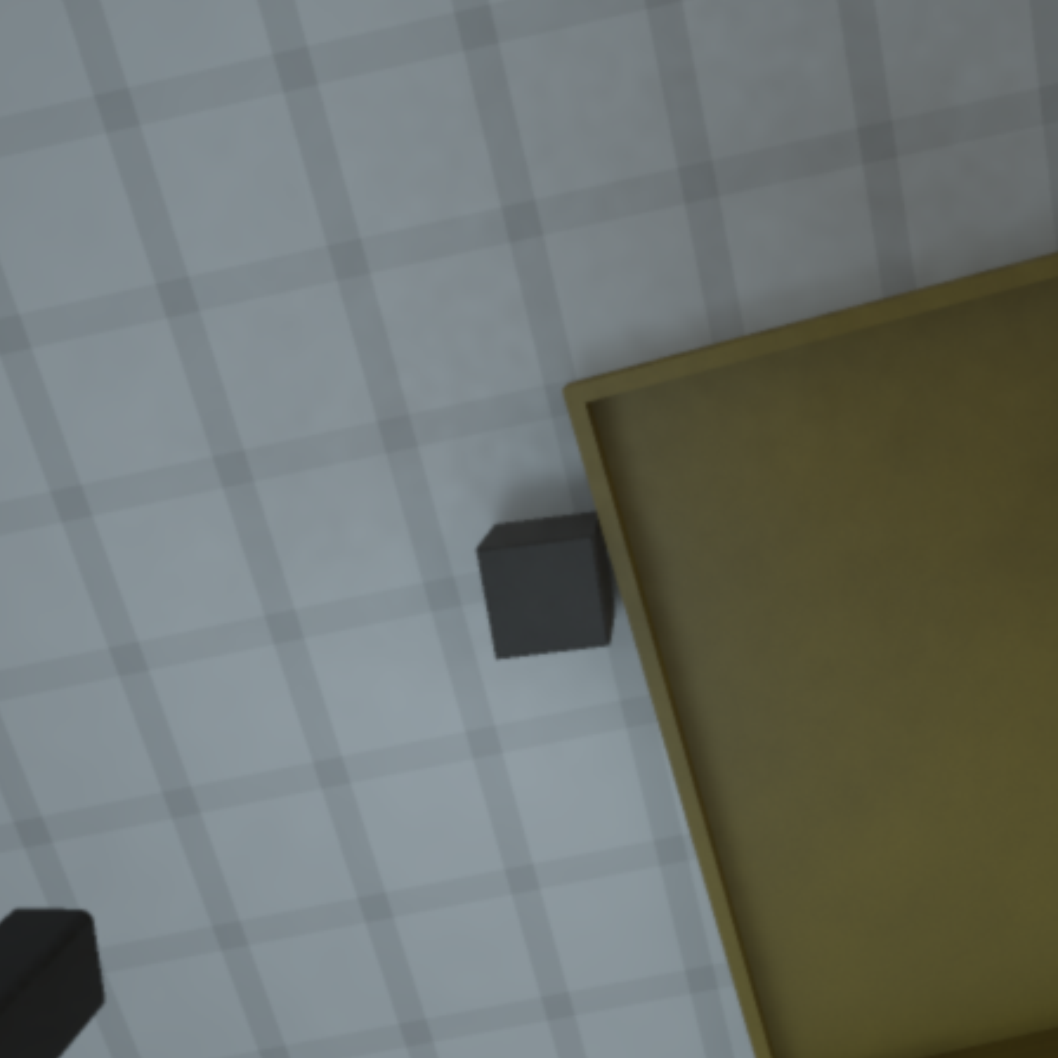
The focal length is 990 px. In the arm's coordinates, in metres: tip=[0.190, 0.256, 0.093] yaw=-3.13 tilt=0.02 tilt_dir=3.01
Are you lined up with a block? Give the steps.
Block: pixel (546, 586)
Where the gripper would land: (669, 672)
Error right in the picture ≈ -0.018 m
Error up in the picture ≈ 0.019 m
Picture right, in the arm's axes = (cos(yaw), sin(yaw)) = (cos(-3.13), sin(-3.13)) = (-1.000, -0.012)
Picture up, in the arm's axes = (-sin(yaw), cos(yaw)) = (0.012, -1.000)
Move = error right × picture right + error up × picture up = -0.018 × (-1.000, -0.012) + 0.019 × (0.012, -1.000) = (0.018, -0.019) m
Goal = tip + move = (0.190, 0.256) + (0.018, -0.019) = (0.208, 0.237) m
Length of the move = √(0.018² + (-0.019)²) = 0.026 m
Lined up (within 0.02 m)? 0.026 ≥ 0.02, so no
